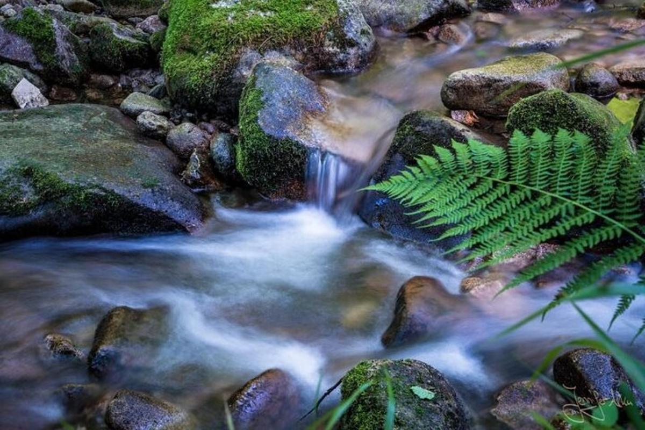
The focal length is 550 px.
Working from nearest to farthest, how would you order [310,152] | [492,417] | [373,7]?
1. [492,417]
2. [310,152]
3. [373,7]

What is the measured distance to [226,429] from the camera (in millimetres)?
3186

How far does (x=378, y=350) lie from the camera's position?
3746mm

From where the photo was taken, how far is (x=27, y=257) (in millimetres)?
4602

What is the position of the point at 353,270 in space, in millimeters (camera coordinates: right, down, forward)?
(268, 474, 4684)

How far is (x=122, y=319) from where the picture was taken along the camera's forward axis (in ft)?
12.3

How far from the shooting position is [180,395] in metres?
3.39

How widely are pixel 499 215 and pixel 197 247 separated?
3.34 meters

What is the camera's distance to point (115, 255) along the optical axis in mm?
4734

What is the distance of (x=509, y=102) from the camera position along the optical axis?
5.48 meters

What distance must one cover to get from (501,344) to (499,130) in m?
2.40

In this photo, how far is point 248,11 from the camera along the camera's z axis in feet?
21.0

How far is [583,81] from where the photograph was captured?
603 cm

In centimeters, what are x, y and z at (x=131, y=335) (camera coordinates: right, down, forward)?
(-128, 81, 368)

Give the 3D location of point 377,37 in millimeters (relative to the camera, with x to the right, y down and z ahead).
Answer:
(759, -2440, 7566)

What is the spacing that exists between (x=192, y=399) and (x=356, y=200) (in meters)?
2.50

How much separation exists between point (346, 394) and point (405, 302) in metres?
1.25

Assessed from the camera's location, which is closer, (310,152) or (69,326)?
(69,326)

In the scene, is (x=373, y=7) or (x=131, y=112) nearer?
(x=131, y=112)

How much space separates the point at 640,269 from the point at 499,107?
2.04 m

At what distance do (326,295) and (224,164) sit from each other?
191cm

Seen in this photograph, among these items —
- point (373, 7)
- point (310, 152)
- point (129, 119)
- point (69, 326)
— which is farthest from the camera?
point (373, 7)
